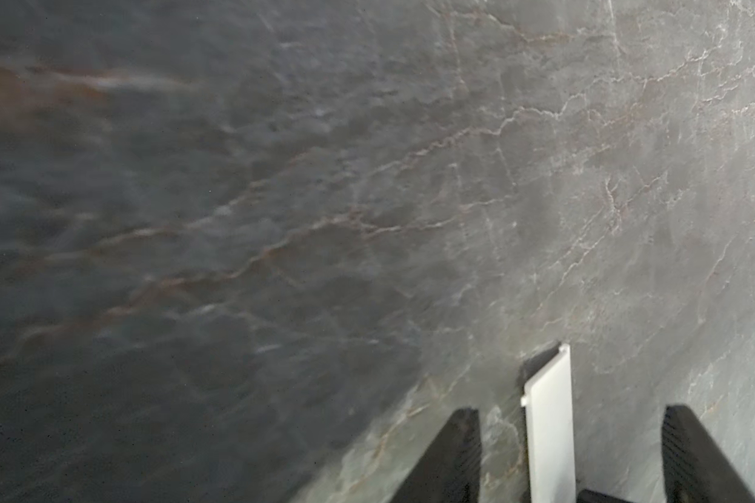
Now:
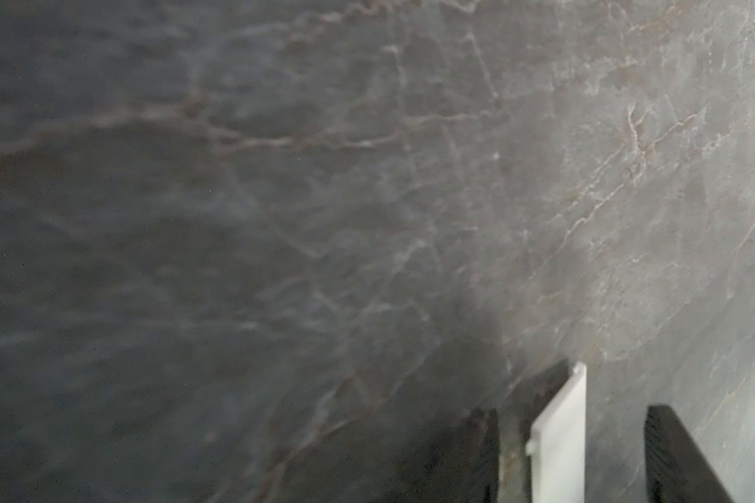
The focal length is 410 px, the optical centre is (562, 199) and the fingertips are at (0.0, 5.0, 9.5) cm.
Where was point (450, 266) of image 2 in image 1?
[486, 301]
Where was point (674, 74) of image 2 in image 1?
[639, 151]
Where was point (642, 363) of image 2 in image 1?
[627, 377]
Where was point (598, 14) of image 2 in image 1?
[581, 119]
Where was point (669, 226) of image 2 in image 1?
[643, 265]
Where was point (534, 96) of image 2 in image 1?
[538, 181]
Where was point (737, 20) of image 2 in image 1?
[689, 102]
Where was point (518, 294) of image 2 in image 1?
[531, 321]
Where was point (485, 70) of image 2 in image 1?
[507, 169]
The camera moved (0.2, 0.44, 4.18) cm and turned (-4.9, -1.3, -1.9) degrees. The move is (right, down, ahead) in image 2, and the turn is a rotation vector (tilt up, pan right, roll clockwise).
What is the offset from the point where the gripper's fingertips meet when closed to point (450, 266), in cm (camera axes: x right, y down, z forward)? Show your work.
Same point in image 1: (486, 301)
Lens distortion: small
With the camera's turn undone = (486, 301) rotated by (4.9, 1.3, 1.9) degrees = (494, 262)
Shift in x = 494 - 450 = 44 px
Pixels from centre = 494 - 562 = -68 px
Depth = (focal length * move right - pixels from centre * move ahead) / shift = (410 * 0.2 - (-68) * 4.18) / 44 = (82 - (-284.24)) / 44 = 366.24 / 44 = 8.3 cm
Right of the camera = (x - centre x) * depth / focal length = (450 - 562) * 8.3 / 410 = -2.3 cm
Down from the camera = (y - centre y) * depth / focal length = (266 - 199) * 8.3 / 410 = 1.4 cm
From the fingertips = (right, down, depth) - fingertips = (-2.3, 1.4, 8.3) - (0.0, 5.0, 9.5) = (-2.3, -3.6, -1.2) cm
Between the fingers? no
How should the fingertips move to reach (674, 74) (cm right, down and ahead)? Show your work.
Same point in image 1: (639, 151)
Lens distortion: small, but non-square pixels can throw off triangulation
Depth ≈ 13.5 cm
Right of the camera ≈ 3.7 cm
Down from the camera ≈ -3.9 cm
From the fingertips = (right, down, depth) - fingertips = (3.7, -3.9, 13.5) - (0.0, 5.0, 9.5) = (3.7, -8.9, 4.0) cm
Between the fingers? no
